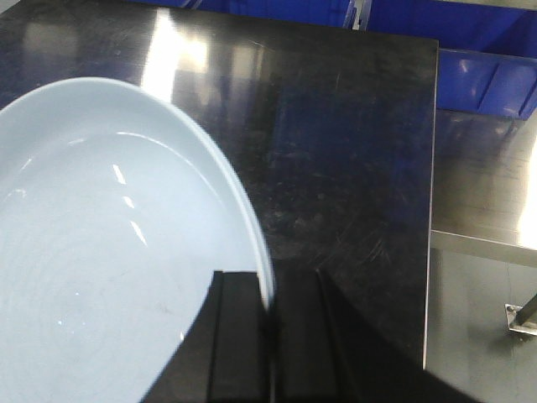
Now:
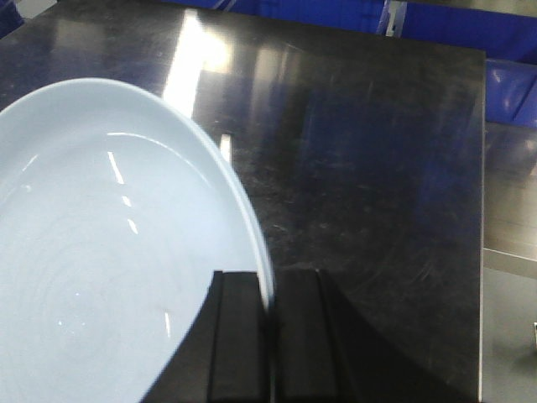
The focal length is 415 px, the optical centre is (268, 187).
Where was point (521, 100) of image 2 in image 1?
[485, 89]
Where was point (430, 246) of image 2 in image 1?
[380, 228]
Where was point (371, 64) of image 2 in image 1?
[328, 56]
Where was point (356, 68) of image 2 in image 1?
[313, 60]
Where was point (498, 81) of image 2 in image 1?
[465, 71]
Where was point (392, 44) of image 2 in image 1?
[351, 37]
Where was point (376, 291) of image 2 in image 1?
[327, 274]
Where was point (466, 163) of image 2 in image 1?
[417, 148]
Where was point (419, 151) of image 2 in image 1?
[372, 139]
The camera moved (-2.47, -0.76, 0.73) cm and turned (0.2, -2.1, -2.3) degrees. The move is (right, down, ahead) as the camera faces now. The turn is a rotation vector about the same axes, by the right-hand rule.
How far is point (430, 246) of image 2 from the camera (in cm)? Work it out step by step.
In image 1: (380, 228)
Lens distortion: small
Corrected for the turn = (380, 228) rotated by (-0.2, 2.1, 2.3) degrees = (395, 235)
Disparity in x = 395 - 430 = -35 px
Pixels from centre = 395 - 268 = 127 px
Depth = (focal length × move right - pixels from centre × move ahead) / disparity = (415 × (-2.47) - 127 × 0.73) / (-35) = (-1025.05 - 92.71) / (-35) = -1117.76 / (-35) = 31.9 cm
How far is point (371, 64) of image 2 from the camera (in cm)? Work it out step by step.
In image 1: (328, 56)
Lens distortion: small
Corrected for the turn = (328, 56) rotated by (-0.2, 2.1, 2.3) degrees = (349, 60)
Disparity in x = 349 - 371 = -22 px
Pixels from centre = 349 - 268 = 81 px
Depth = (focal length × move right - pixels from centre × move ahead) / disparity = (415 × (-2.47) - 81 × 0.73) / (-22) = (-1025.05 - 59.13) / (-22) = -1084.18 / (-22) = 49.3 cm
